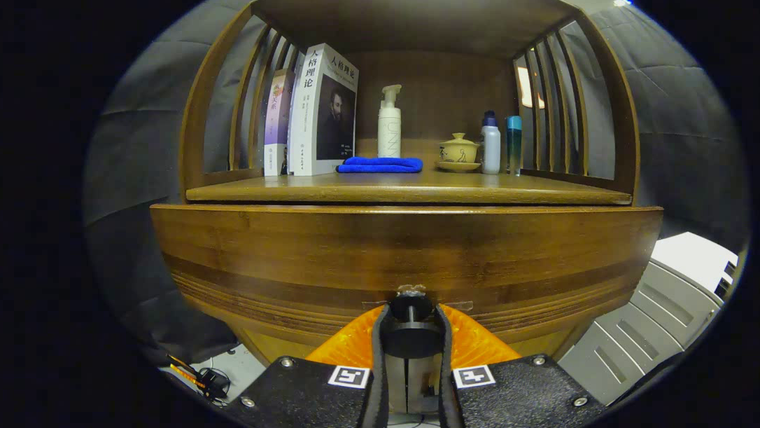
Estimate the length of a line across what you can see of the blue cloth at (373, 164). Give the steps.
Real span ≈ 14.0 cm
Edges: (340, 164), (422, 164)
Span in the image = 422 - 340 = 82 px
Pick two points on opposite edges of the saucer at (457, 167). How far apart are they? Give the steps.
Real span ≈ 7.6 cm
Edges: (436, 166), (477, 167)
Span in the image = √((477 - 436)² + (167 - 166)²) = 41 px
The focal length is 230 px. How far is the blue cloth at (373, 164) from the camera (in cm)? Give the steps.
Depth = focal length × real span / span in the image = 230 × 14.0 / 82 = 39.3 cm
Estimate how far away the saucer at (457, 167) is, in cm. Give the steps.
Depth = focal length × real span / span in the image = 230 × 7.6 / 41 = 42.6 cm
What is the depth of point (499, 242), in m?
0.155
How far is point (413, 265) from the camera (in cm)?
15.5
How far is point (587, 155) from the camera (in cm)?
26.9
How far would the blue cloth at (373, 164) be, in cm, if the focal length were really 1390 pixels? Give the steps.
Depth = focal length × real span / span in the image = 1390 × 14.0 / 82 = 237.3 cm
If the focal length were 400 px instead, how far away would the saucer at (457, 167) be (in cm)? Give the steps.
Depth = focal length × real span / span in the image = 400 × 7.6 / 41 = 74.1 cm
